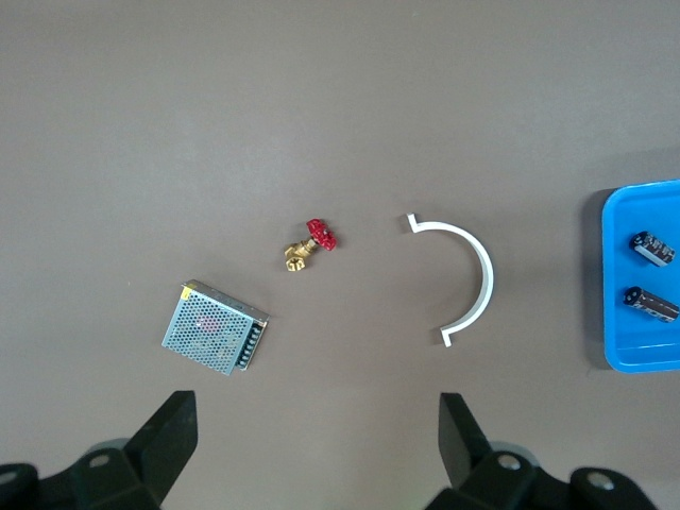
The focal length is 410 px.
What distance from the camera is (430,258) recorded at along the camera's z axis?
595 millimetres

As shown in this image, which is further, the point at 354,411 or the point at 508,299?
the point at 354,411

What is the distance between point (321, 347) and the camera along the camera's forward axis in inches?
24.63

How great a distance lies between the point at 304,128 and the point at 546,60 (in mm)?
337

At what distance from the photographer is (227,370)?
0.613 metres

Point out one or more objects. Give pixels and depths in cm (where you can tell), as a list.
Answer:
- metal mesh box (216, 327)
- red valve (311, 243): 56.8 cm

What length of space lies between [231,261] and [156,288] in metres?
0.124

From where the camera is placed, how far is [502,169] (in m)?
0.570

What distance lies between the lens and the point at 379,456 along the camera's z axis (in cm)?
65.1

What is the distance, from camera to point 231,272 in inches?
24.12

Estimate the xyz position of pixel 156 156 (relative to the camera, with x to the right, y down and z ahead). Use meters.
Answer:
(-0.269, -0.148, 0.590)

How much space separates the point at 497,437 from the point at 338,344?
289 millimetres

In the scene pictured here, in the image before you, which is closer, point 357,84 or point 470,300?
point 357,84

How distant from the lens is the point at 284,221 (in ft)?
1.957

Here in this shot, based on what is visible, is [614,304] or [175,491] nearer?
[614,304]

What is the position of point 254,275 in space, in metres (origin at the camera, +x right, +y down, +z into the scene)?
(-0.132, 0.024, 0.612)

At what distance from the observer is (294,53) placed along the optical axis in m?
0.558

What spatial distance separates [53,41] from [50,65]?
0.103 ft
